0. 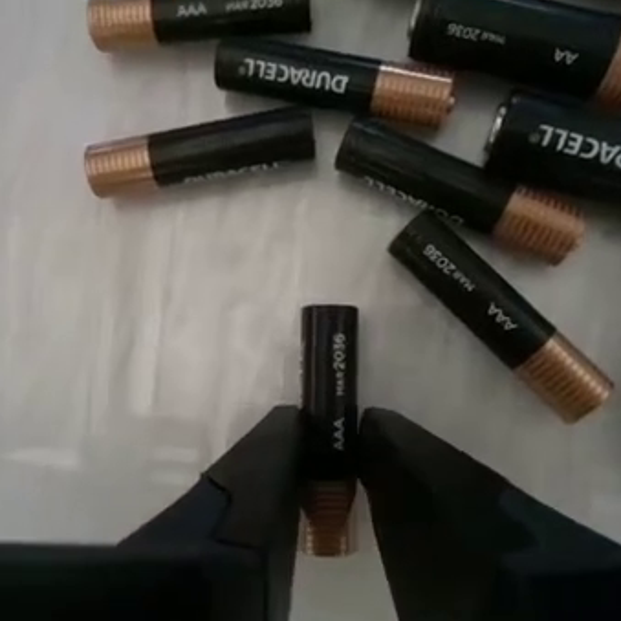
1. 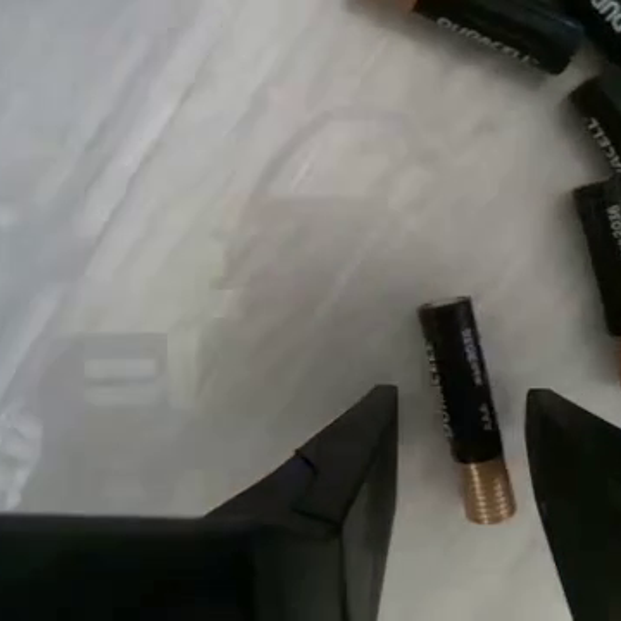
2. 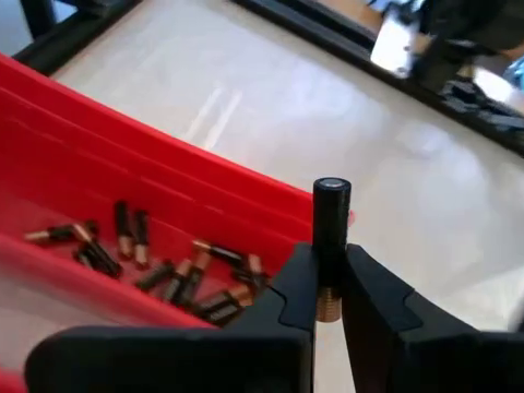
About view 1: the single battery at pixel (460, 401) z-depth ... 9.9 centimeters
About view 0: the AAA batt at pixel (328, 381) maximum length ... 3.8 centimeters
